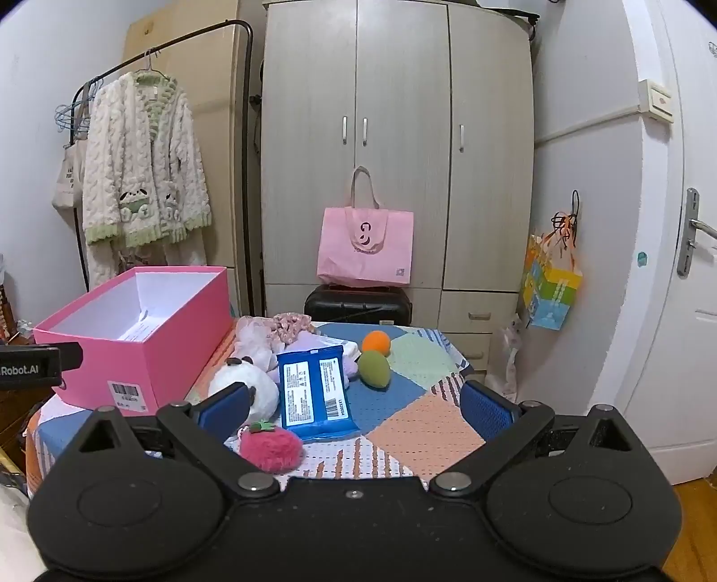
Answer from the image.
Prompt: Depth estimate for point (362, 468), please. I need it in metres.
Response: 0.292m or so.

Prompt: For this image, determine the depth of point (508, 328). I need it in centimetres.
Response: It's roughly 124.9cm from the lens.

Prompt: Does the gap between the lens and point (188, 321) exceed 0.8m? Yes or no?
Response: No

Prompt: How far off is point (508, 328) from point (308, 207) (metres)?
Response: Close to 0.911m.

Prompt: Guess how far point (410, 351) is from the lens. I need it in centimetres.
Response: About 51.6cm from the camera.

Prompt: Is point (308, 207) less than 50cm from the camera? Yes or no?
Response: No

